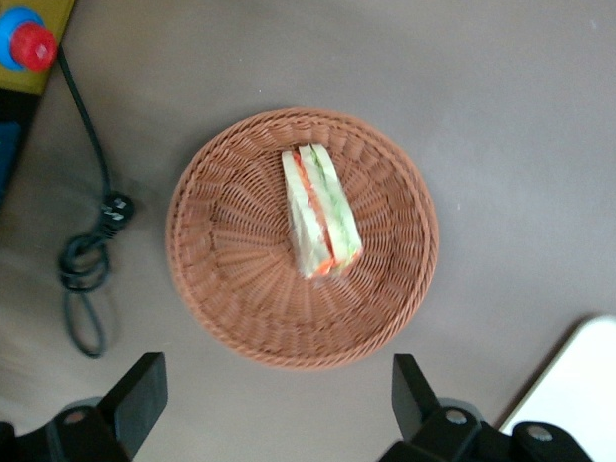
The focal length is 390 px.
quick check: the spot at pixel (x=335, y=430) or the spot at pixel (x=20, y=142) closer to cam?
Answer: The spot at pixel (x=20, y=142)
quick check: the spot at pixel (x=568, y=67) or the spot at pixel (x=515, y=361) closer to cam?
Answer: The spot at pixel (x=568, y=67)
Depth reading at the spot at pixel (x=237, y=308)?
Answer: 46.7 cm
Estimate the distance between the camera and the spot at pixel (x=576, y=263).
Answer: 46.7 cm
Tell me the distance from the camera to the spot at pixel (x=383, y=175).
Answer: 42.1 cm
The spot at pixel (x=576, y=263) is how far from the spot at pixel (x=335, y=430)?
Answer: 38.0 cm
